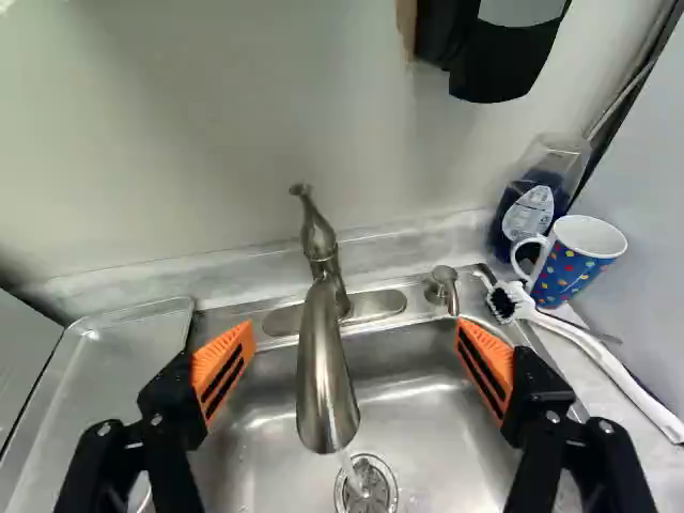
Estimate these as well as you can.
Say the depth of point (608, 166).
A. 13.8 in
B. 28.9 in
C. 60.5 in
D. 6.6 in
A

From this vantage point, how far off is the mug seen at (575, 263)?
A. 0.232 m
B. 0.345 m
B

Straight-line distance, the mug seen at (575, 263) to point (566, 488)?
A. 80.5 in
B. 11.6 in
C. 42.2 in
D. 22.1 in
B

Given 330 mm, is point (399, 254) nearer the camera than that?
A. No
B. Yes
A

